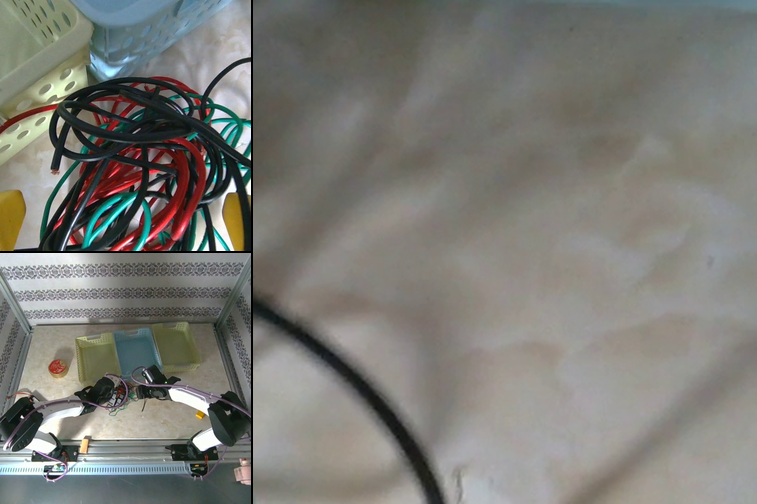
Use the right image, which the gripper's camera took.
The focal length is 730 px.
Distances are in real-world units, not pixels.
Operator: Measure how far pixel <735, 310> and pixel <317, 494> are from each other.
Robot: Approximately 84 mm.
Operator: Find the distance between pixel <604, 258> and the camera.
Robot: Approximately 137 mm.
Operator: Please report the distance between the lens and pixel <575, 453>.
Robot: Approximately 134 mm.
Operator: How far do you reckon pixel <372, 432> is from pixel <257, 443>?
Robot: Approximately 23 mm.
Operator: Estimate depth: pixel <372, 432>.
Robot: Approximately 135 mm.
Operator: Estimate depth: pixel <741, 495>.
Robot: Approximately 133 mm.
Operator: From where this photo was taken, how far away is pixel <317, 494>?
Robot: Approximately 134 mm.
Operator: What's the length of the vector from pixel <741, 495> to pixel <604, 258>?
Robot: Approximately 48 mm.
